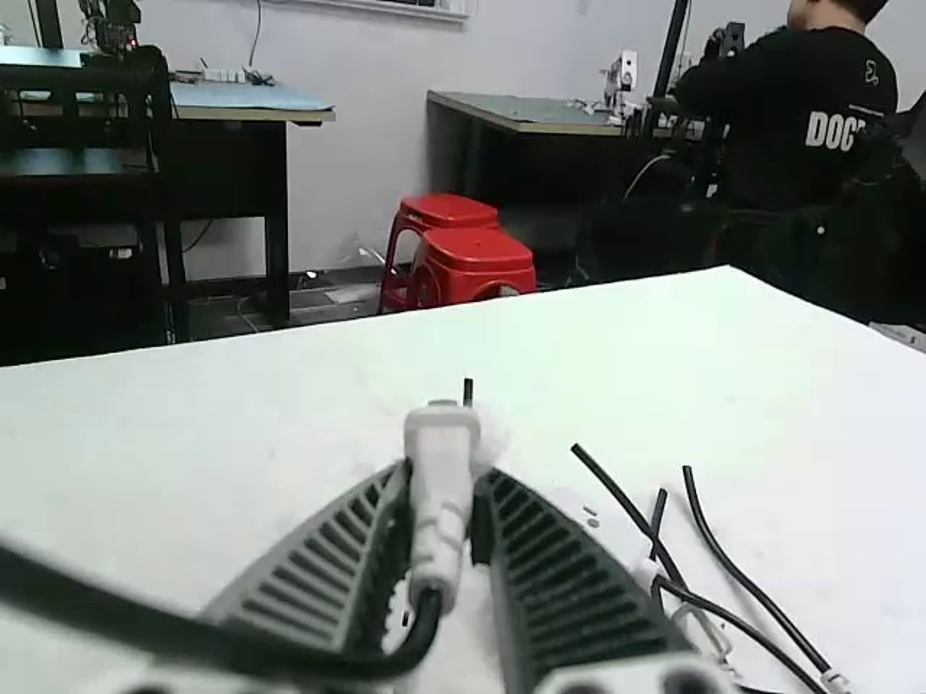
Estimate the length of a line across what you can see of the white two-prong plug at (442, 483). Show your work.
Actual size ≈ 4.2 cm
Endpoints: (442, 399), (442, 615)
Size in the image = 615 - 399 = 216 px
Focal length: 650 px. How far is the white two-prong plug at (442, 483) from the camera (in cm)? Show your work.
Distance from the camera = focal length × actual size / size in the image = 650 × 4.2 / 216 = 12.6 cm
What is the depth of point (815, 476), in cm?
39.0
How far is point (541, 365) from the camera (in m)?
0.484
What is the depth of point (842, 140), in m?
1.534
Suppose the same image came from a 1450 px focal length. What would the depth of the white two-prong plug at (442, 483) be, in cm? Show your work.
Distance from the camera = focal length × actual size / size in the image = 1450 × 4.2 / 216 = 28.2 cm
